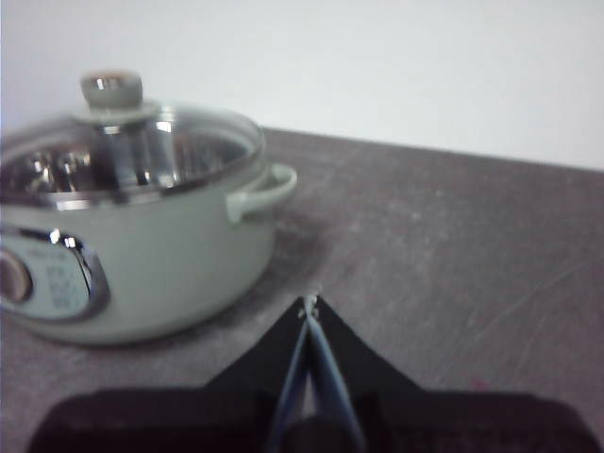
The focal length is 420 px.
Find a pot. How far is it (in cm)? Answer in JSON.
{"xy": [132, 236], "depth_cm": 28.0}
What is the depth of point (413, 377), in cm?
31.7
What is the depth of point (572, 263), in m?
0.447
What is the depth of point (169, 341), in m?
0.348
